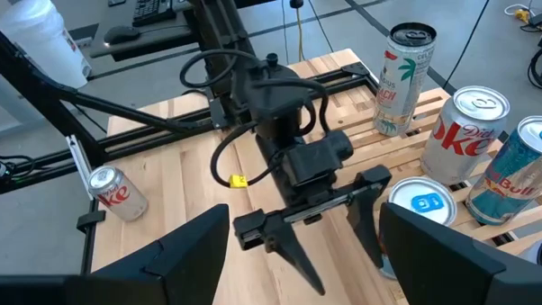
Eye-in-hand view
the black-topped can located at (411, 37) vertical offset from gripper line, gripper frame	7.6 centimeters up
the black-topped can located at (411, 37) sideways distance from gripper	14.8 centimeters right
camera range to the silver can located at (472, 121)	30.8 centimeters
the silver can located at (472, 121) left or right of hand	right
the blue Red Bull can located at (531, 160) depth	26.6 centimeters
the blue Red Bull can located at (531, 160) offset from gripper (L/R)	22.0 centimeters right
